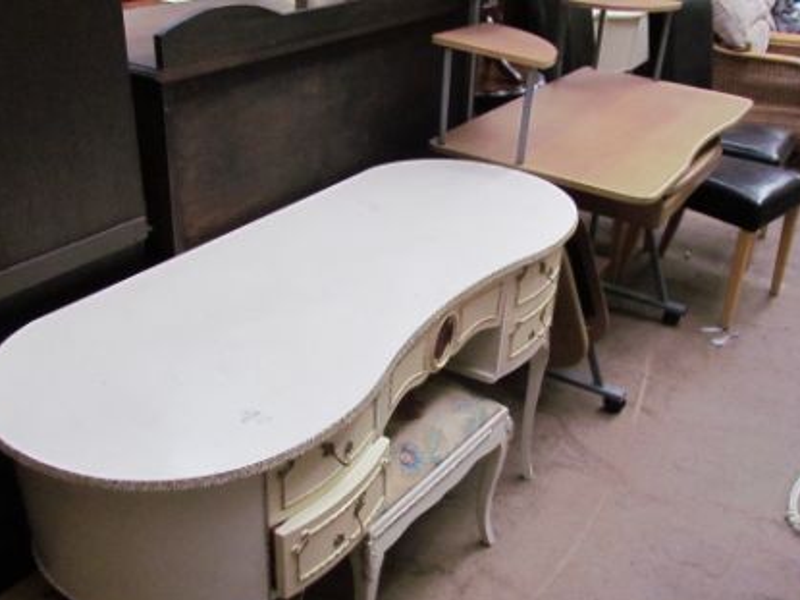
Input: Camera distance of the footstool at [425, 481]? Round it.
Output: 223 cm.
Input: need distance the white painted table top at [261, 328] to the dressing table drawer at [330, 523]
Round it.
Output: 30 cm.
Input: How much distance separates the camera from the dressing table drawer at [330, 523]? Round it.
Output: 191 cm.
